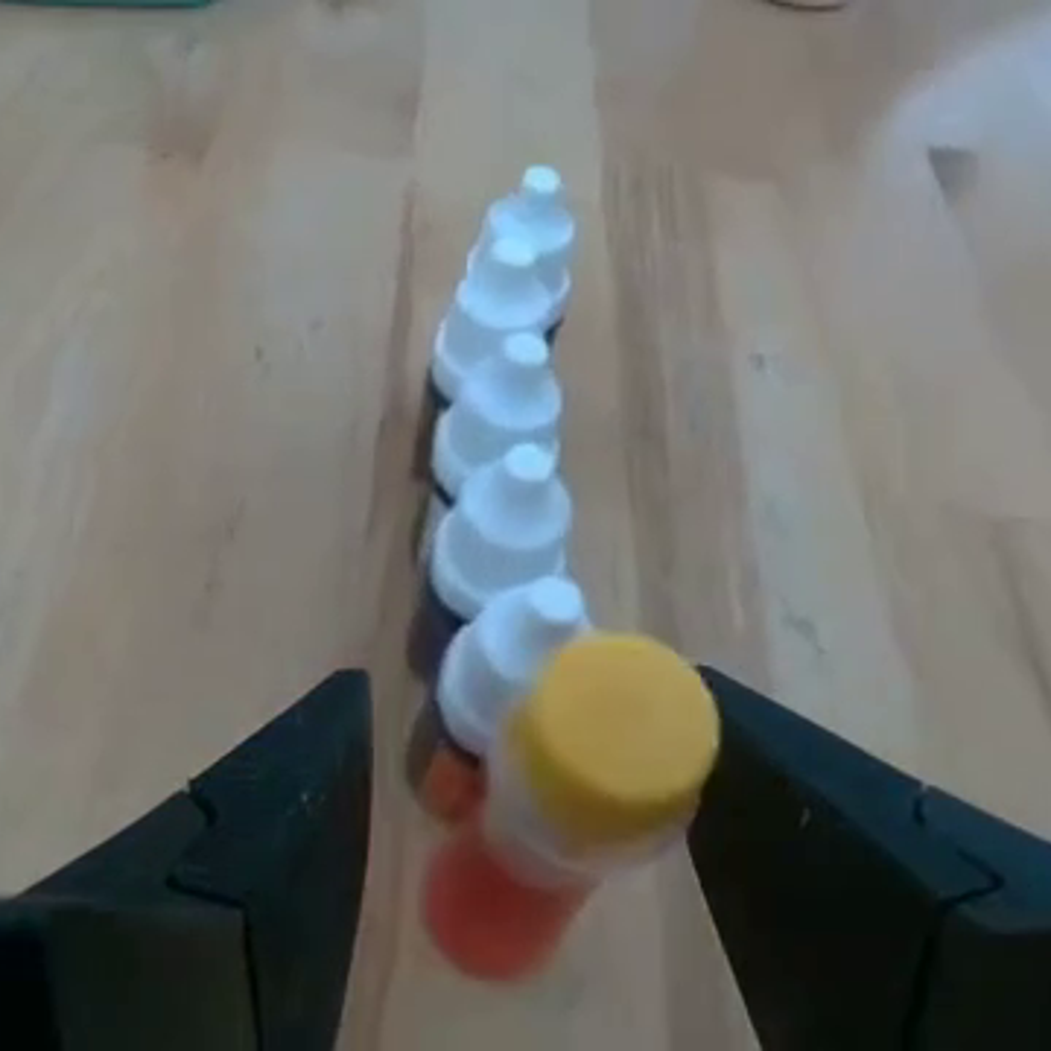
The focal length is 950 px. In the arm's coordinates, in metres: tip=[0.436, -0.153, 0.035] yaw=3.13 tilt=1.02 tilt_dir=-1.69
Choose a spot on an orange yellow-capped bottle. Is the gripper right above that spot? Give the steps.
Orange yellow-capped bottle: at (553, 804)
Going straight down, the gripper lands at: (515, 699)
Error right in the image ≈ -0.003 m
Error up in the image ≈ -0.021 m
Image right, in the arm's axes = (cos(yaw), sin(yaw)) = (cos(3.13), sin(3.13)) = (-1.000, 0.012)
Image up, in the arm's axes = (-sin(yaw), cos(yaw)) = (-0.012, -1.000)
Move = error right × image right + error up × image up = -0.003 × (-1.000, 0.012) + (-0.021) × (-0.012, -1.000) = (0.003, 0.021) m
New position = tip + move = (0.436, -0.153) + (0.003, 0.021) = (0.439, -0.132) m
Distance to move = √(0.003² + 0.021²) = 0.021 m
Lined up (within 0.02 m)? 0.021 ≥ 0.02, so no
